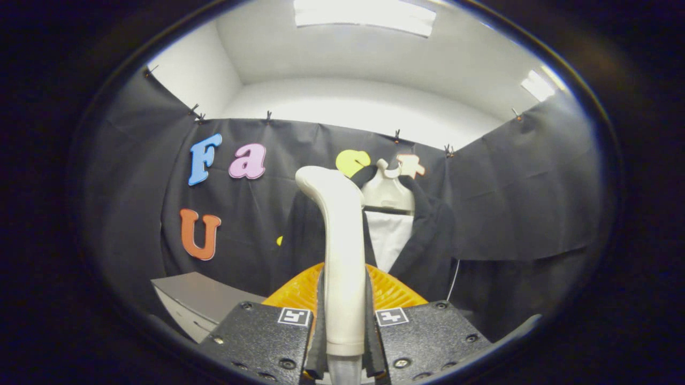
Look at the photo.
Question: Need the farther of point 458,117 and point 410,145 from the camera.
Answer: point 458,117

Question: Which object, point 488,225 or the point at 428,235, has more distance to the camera?
Answer: point 488,225

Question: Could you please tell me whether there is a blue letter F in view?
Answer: Yes, there is.

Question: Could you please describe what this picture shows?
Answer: A wide-angle view from a gripper shows it holding a long white handle-like object in front of black cloth decorated with colorful letters, with a white ceiling and a bright light above.

Question: Give me the depth of the point at 342,252. Give it in cm.
Answer: 11.1

